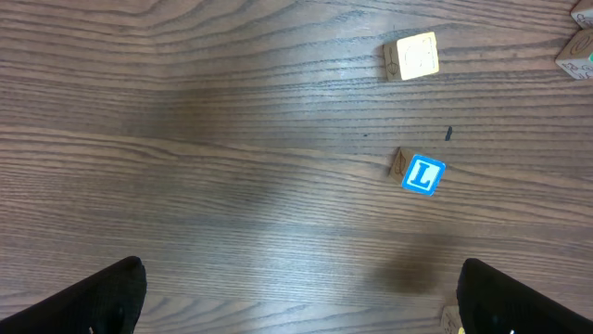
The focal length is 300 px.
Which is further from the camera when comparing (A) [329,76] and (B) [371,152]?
(B) [371,152]

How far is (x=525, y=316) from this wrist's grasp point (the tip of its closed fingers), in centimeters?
5.9

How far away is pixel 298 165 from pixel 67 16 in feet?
0.714

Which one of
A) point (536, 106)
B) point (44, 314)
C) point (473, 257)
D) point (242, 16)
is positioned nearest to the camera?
point (44, 314)

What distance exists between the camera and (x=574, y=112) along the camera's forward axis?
0.907ft

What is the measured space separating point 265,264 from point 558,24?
1.111ft

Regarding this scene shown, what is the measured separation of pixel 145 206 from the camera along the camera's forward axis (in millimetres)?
276

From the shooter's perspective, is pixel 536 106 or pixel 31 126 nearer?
pixel 31 126

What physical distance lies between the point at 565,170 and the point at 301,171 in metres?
0.259

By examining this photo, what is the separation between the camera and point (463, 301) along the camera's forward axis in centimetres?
9.1

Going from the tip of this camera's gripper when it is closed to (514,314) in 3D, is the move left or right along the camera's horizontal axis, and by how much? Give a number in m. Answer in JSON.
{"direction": "right", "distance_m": 0.052}

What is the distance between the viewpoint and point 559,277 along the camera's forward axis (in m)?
0.326

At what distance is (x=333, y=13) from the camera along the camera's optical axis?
242 mm

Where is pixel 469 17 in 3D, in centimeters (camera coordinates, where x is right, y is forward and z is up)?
(14.3, 24.9, 12.6)

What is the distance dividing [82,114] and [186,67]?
0.097 meters

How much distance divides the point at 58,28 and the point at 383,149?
0.930 feet

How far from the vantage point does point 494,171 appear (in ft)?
0.944

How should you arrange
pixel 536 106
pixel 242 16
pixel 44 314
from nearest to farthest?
pixel 44 314, pixel 242 16, pixel 536 106

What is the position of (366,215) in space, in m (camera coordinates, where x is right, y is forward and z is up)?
(0.066, 0.292, -0.046)

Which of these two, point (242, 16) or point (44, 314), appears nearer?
point (44, 314)

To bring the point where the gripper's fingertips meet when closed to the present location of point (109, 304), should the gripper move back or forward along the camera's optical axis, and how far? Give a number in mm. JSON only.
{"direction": "back", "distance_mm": 18}

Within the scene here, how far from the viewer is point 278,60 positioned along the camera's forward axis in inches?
9.81

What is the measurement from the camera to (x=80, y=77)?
0.798 ft

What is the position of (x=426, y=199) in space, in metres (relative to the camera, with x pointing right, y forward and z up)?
(0.125, 0.291, -0.031)

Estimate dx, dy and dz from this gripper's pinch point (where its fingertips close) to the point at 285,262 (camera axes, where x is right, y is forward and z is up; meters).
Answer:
(-0.011, 0.205, -0.060)

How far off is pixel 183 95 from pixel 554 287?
432 millimetres

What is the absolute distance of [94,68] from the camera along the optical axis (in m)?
0.242
